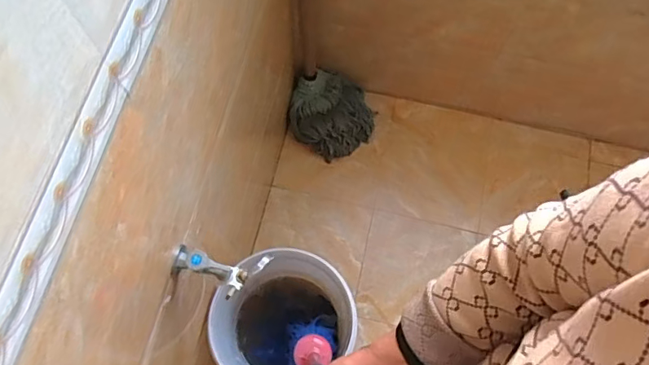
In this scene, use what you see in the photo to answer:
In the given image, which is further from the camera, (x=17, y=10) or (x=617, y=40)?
(x=617, y=40)

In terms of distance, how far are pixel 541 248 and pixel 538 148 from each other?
1.134 metres

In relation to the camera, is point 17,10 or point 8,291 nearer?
point 17,10

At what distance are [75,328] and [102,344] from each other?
7.1 centimetres

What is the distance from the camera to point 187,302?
2.693 feet

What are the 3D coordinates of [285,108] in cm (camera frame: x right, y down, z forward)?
(-10.8, -20.5, 135.9)

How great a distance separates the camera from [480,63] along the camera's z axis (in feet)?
4.017

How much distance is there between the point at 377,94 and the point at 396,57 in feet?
0.555

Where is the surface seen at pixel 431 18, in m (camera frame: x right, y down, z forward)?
(0.251, -0.384, 1.141)

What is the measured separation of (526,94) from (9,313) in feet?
4.064

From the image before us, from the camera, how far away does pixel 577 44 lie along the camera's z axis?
1067 mm

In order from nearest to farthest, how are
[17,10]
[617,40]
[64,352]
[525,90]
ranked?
1. [17,10]
2. [64,352]
3. [617,40]
4. [525,90]

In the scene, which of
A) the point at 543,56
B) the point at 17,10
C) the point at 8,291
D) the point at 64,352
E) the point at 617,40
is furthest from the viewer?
the point at 543,56

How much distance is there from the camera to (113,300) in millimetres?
541

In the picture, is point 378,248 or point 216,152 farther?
point 378,248

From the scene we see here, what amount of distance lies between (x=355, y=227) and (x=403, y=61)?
46.6 cm

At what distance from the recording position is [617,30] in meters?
1.001

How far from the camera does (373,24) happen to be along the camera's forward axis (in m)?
1.212

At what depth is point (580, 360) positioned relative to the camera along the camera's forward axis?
25.1 cm

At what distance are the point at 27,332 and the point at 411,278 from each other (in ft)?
3.375

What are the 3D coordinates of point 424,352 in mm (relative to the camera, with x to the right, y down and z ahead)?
(94, 160, 460)

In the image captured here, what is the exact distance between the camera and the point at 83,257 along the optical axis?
1.521 ft

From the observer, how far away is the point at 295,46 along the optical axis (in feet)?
4.199
